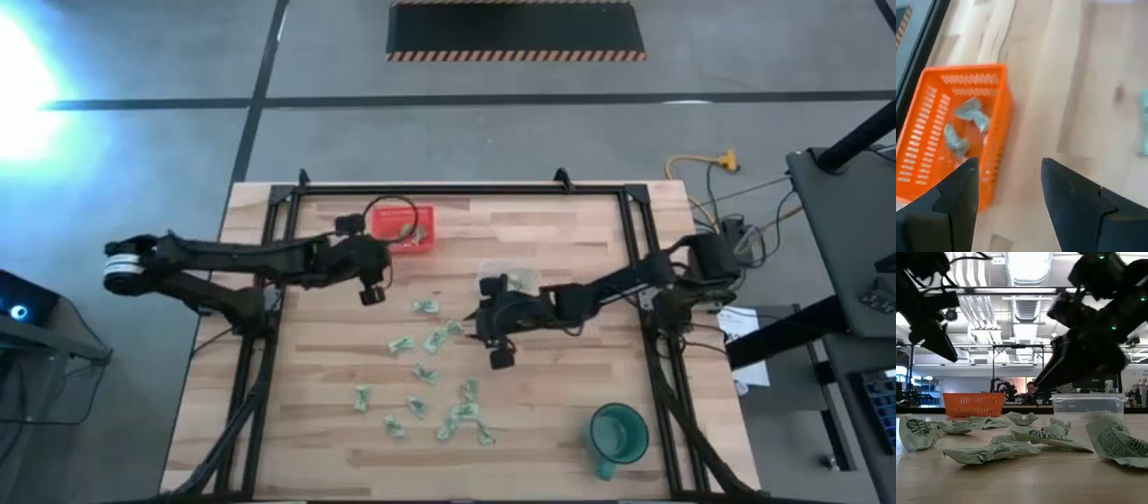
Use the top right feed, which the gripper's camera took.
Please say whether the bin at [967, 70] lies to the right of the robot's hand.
No.

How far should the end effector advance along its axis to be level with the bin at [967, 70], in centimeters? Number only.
15.2

